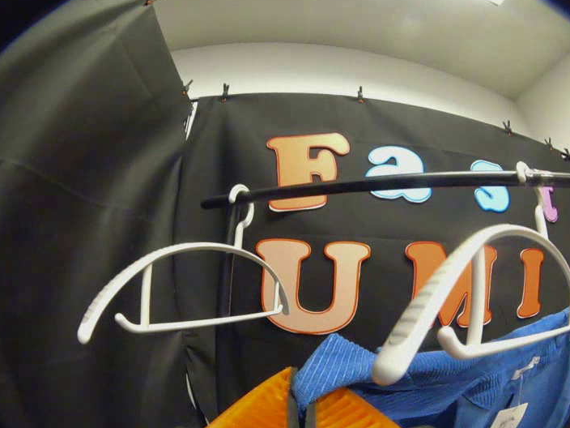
> Which one is more in the foreground, the spot at (315, 87) or the spot at (204, 262)?
spot at (204, 262)
> Which one is more in the foreground, the spot at (121, 400) or the spot at (176, 292)?
spot at (121, 400)
> Check whether the distance from the camera to the spot at (290, 217) exceeds 40 cm. Yes or no?
yes
> The spot at (508, 244): more than 27 cm from the lens or not? Yes or no?
yes
> Checking: how far is the spot at (424, 348) from my camera right now, in centimeters? Leave out the unit.
58.6
